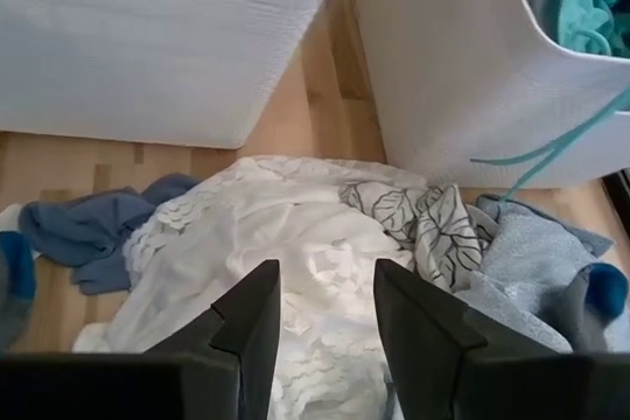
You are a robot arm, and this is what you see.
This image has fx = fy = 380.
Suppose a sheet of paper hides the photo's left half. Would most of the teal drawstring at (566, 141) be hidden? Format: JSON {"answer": "no"}
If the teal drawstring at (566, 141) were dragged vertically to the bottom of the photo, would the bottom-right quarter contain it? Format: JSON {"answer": "yes"}
